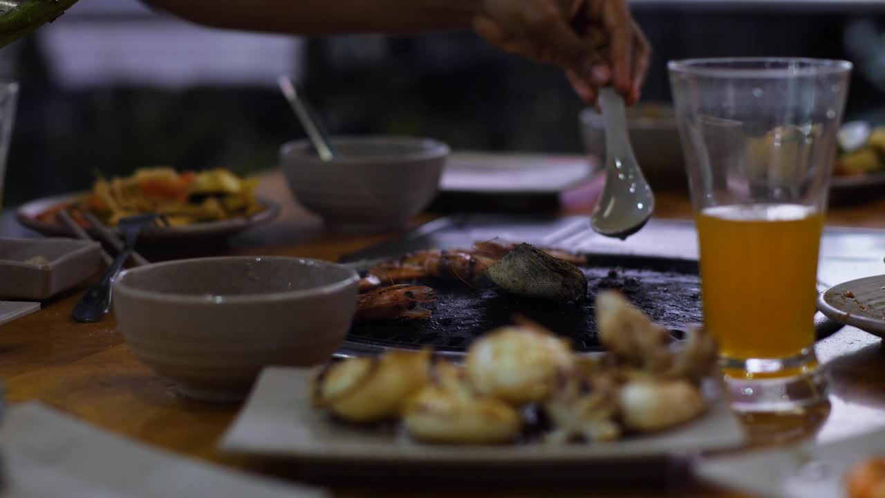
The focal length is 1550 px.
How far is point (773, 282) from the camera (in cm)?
71.0
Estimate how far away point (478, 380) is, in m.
0.635
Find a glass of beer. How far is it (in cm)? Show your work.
Position in the image: (761, 213)
Edges: (756, 59), (767, 409)
Size in the image = sqrt((767 - 756)^2 + (409 - 59)^2) = 350 px
Physical size ≈ 16.1 cm
Distance = focal length * physical size / size in the image = 1550 * 16.1 / 350 = 71.3 cm
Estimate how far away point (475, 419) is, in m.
0.620
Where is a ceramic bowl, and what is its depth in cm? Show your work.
Position in the image: (232, 318)
Edges: (120, 327), (354, 308)
Size in the image = sqrt((354 - 120)^2 + (327 - 308)^2) = 235 px
Physical size ≈ 10.7 cm
Distance = focal length * physical size / size in the image = 1550 * 10.7 / 235 = 70.6 cm
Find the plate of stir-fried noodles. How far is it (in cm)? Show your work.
Position in the image: (158, 196)
Edges: (19, 208), (278, 207)
Size in the image = sqrt((278 - 19)^2 + (208 - 207)^2) = 259 px
Physical size ≈ 18.8 cm
Distance = focal length * physical size / size in the image = 1550 * 18.8 / 259 = 112.5 cm
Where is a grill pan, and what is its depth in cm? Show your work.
Position in the image: (483, 310)
Edges: (341, 261), (841, 324)
Size in the image = sqrt((841 - 341)^2 + (324 - 261)^2) = 504 px
Physical size ≈ 29.4 cm
Distance = focal length * physical size / size in the image = 1550 * 29.4 / 504 = 90.4 cm
